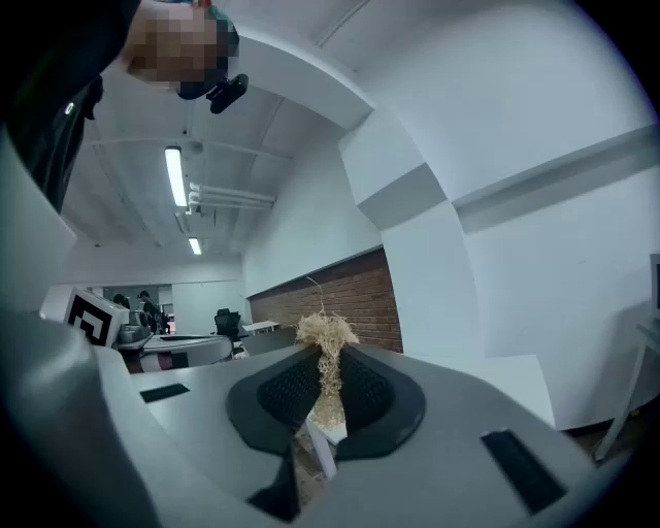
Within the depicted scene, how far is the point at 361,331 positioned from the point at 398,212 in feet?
3.149

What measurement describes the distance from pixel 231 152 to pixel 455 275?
2706 mm

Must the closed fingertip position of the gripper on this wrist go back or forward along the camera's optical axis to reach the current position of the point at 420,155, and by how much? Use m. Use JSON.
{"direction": "forward", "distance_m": 0.405}

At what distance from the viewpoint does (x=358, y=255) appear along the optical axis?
1.121 meters

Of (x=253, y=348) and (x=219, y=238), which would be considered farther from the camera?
(x=219, y=238)

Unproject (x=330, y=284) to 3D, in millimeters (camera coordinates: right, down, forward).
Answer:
(-16, 195, 1510)

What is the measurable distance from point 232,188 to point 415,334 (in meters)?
3.128

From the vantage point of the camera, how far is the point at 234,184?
218.9 centimetres

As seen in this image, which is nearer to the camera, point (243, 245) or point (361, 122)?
point (361, 122)

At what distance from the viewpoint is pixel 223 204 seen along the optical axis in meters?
1.980

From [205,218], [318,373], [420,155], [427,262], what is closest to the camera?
[318,373]

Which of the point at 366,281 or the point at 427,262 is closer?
the point at 427,262

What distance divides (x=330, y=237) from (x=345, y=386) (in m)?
1.228

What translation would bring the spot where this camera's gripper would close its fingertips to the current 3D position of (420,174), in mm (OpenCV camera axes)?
(374, -426, 439)

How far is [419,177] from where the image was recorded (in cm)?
55.7

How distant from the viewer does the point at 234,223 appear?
3.124 meters

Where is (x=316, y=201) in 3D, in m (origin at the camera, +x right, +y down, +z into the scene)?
(-0.155, -0.604, 1.433)

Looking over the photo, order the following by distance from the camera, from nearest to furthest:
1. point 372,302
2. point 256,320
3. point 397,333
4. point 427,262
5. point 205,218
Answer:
point 427,262
point 397,333
point 372,302
point 205,218
point 256,320

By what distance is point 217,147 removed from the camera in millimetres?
1489

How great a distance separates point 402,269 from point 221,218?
353.9 cm

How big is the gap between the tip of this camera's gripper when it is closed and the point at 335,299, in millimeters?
1382

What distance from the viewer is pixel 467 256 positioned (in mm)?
523

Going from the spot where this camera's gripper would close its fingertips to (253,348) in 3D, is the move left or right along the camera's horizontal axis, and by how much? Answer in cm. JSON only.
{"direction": "left", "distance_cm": 73.1}

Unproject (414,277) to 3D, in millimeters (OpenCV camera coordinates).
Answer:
(404, 68, 715)

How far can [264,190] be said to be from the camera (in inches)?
94.52

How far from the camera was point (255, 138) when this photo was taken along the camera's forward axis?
4.944ft

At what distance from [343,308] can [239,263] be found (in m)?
4.271
